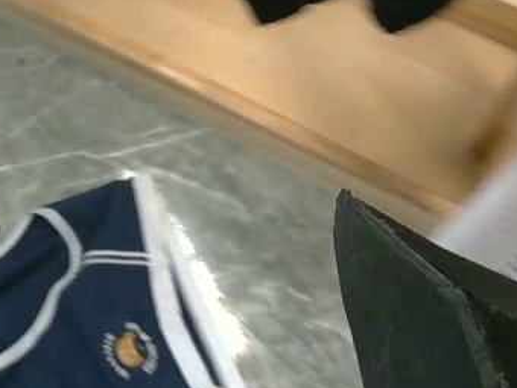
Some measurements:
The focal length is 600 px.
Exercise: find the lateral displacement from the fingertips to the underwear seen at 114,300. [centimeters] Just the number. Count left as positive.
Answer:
4.6
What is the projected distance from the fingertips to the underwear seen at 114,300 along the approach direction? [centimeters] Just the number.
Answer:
11.2
